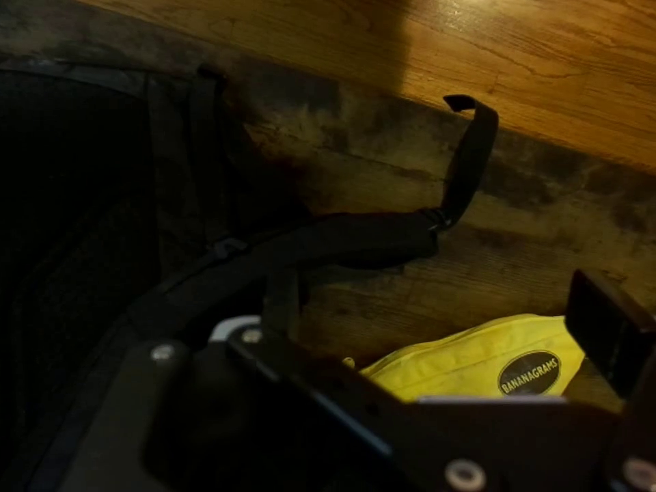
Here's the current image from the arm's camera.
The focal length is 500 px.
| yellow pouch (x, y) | (461, 360) |
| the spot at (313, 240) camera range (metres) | 0.331 |
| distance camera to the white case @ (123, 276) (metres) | Not in the image |
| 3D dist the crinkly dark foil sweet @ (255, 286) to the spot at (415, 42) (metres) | Not in this picture |
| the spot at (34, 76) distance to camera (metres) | 0.324 |
